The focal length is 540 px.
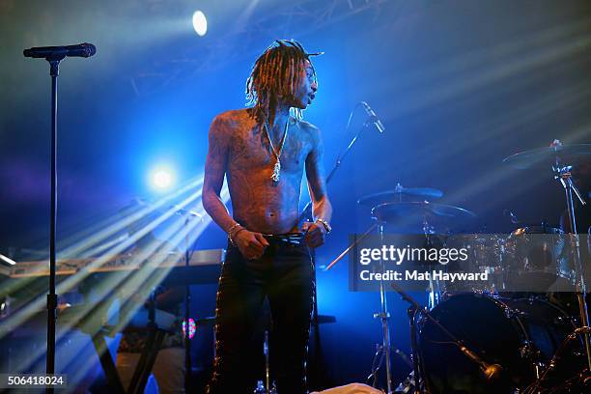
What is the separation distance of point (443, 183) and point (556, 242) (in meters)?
2.14

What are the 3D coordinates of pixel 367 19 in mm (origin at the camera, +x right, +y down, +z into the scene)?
(966, -2380, 7246)

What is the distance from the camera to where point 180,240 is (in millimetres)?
5297

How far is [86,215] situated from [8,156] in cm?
136

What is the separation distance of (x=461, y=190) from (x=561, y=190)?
1.13 metres

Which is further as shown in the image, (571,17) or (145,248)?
(571,17)

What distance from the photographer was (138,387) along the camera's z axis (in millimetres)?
4676

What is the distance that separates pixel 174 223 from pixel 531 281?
12.3 ft

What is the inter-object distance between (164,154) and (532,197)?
16.8 ft

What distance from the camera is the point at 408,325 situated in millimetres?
6555

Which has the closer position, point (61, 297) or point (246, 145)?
point (246, 145)

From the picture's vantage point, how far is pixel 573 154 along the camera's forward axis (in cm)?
460

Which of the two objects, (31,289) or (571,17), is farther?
(571,17)

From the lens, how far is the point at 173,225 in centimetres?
610

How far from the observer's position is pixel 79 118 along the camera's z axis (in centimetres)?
778

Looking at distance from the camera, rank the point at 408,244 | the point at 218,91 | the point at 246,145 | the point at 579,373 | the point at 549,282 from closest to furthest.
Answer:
the point at 246,145
the point at 579,373
the point at 549,282
the point at 408,244
the point at 218,91

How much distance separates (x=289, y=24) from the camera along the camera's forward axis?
7301mm

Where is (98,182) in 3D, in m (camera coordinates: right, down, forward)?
(-2.96, -0.21, 8.09)

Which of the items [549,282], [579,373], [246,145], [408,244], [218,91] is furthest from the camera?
[218,91]

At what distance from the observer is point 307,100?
2596mm

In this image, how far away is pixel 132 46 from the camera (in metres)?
7.47

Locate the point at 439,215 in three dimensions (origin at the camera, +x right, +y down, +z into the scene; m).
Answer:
(1.52, 0.20, 5.69)

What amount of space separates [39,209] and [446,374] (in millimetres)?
6001
